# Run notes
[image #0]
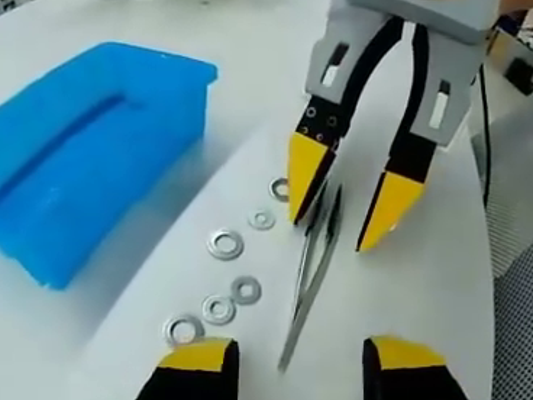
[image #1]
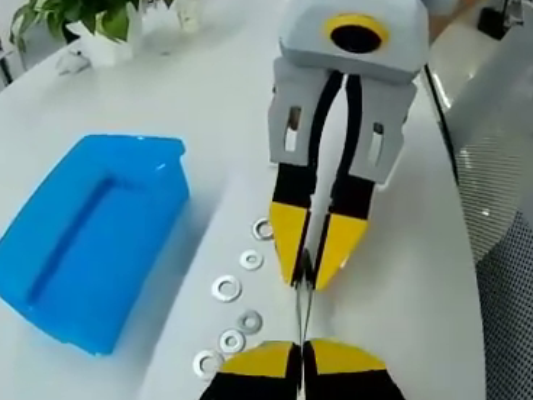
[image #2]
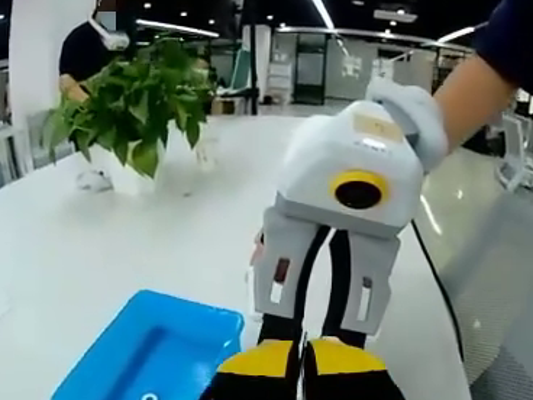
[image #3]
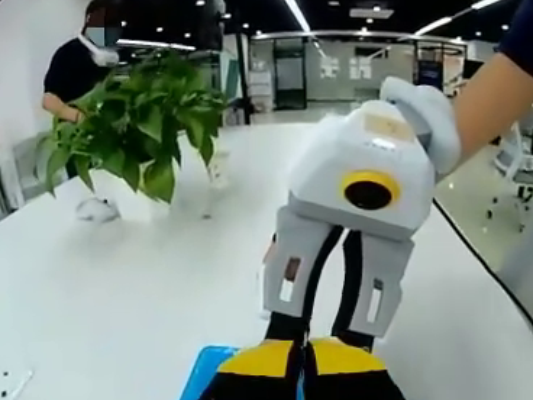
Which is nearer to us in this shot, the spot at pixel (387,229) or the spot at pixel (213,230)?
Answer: spot at pixel (387,229)
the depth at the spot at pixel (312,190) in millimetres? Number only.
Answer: 157
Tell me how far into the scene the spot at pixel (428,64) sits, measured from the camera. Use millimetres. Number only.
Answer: 4894
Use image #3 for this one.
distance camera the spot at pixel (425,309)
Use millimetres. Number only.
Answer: 314
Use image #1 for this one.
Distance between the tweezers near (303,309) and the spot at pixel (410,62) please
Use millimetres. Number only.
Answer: 157
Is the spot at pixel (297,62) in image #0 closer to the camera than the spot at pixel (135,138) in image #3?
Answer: yep
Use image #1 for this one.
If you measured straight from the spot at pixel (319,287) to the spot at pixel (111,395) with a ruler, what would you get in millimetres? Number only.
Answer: 154
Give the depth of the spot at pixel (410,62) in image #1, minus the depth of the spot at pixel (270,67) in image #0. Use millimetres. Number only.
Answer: -197
